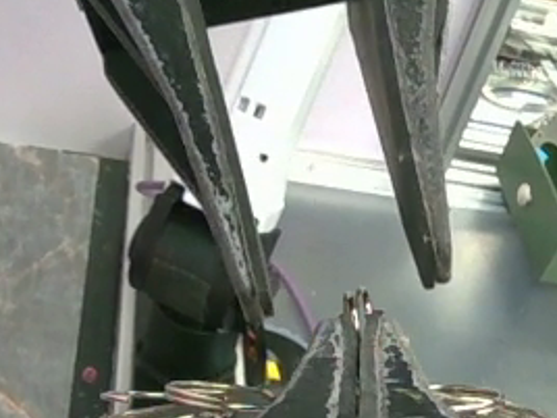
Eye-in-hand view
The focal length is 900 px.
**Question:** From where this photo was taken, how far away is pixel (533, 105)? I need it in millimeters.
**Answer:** roughly 1137 millimeters

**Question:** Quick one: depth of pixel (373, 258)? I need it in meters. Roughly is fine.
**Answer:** roughly 0.80 meters

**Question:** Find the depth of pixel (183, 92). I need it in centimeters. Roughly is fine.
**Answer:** roughly 15 centimeters

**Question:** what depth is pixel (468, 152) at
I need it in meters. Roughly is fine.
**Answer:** roughly 0.99 meters

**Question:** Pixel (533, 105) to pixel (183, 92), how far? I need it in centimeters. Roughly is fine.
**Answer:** roughly 105 centimeters

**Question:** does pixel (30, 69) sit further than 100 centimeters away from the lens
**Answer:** no

